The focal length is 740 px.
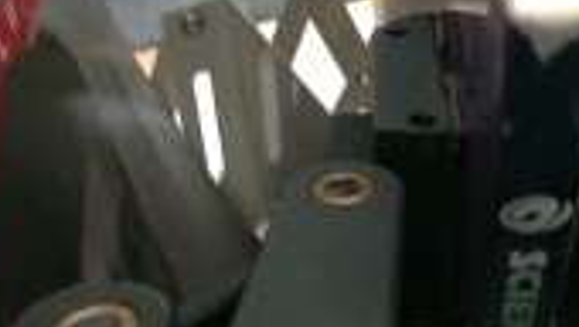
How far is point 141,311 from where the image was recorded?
65 millimetres

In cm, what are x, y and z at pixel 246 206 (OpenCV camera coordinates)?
(-1.6, 1.8, 32.6)

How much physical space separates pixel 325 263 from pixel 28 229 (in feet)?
0.318

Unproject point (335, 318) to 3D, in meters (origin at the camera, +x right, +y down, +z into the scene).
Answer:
(0.004, 0.012, 0.059)

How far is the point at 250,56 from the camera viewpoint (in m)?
0.264

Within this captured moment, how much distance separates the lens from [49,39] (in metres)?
0.173

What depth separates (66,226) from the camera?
169 millimetres

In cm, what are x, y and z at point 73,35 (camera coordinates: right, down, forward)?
(-5.3, -3.2, 19.3)

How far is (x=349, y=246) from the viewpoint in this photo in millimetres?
67

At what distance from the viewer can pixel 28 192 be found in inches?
5.92

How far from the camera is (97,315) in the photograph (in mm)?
65

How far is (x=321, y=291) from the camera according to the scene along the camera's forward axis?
0.203 ft

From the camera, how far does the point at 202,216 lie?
28.2 cm

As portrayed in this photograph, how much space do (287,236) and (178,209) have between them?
0.639 feet

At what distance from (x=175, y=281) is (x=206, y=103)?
2.88 inches

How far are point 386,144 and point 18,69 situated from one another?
0.097 m
